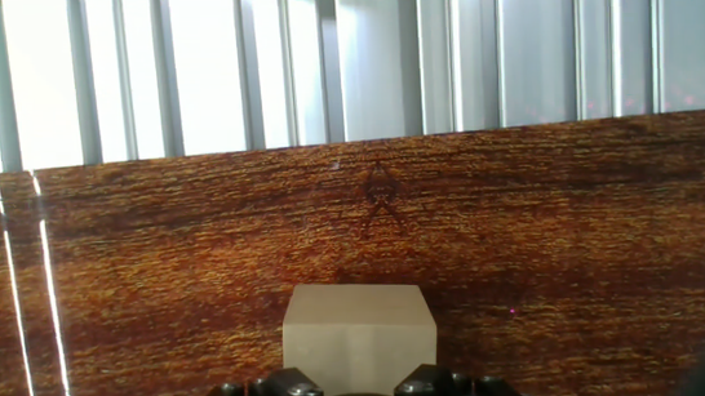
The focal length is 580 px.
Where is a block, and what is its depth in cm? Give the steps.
Pixel: (359, 339)
Edges: (283, 340), (437, 340)
Apparent size = 437 − 283 = 154 px
Physical size ≈ 5.1 cm
Distance = focal length × physical size / apparent size = 580 × 5.1 / 154 = 19.2 cm
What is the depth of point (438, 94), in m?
0.29
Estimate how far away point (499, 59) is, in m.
0.29
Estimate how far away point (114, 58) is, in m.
0.29
